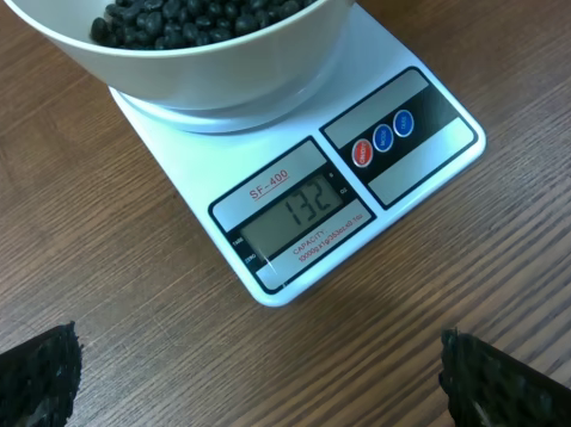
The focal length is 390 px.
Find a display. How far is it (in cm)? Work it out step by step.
Location: (312, 200)
Endpoints: (250, 244), (331, 187)
Span in the image = sqrt((331 - 250)^2 + (244 - 187)^2) = 99 px
Real span ≈ 5.1 cm
Distance from the camera = focal length * real span / span in the image = 390 * 5.1 / 99 = 20.1 cm
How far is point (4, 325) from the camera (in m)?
0.209
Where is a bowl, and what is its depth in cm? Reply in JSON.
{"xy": [219, 75], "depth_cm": 14.6}
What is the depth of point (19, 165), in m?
0.240
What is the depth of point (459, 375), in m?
0.092
